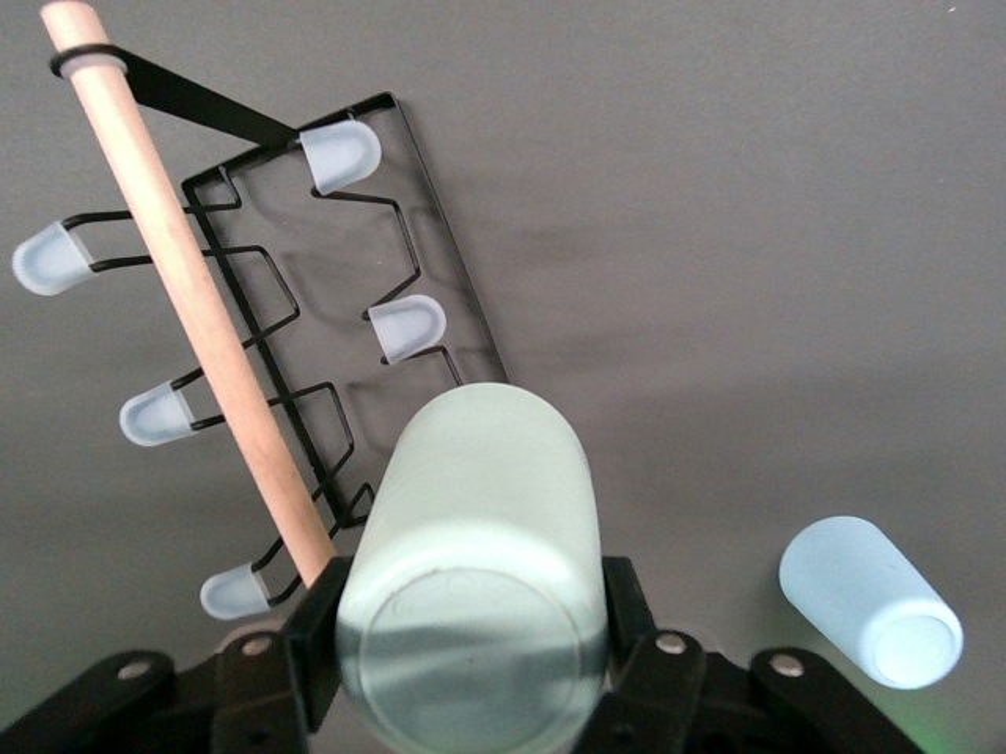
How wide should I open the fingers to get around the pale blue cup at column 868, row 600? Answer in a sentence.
The real-world width of the pale blue cup at column 868, row 600 is close to 2.5 inches.

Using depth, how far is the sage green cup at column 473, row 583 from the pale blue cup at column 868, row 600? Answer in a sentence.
The real-world distance between the sage green cup at column 473, row 583 and the pale blue cup at column 868, row 600 is approximately 12.2 inches.

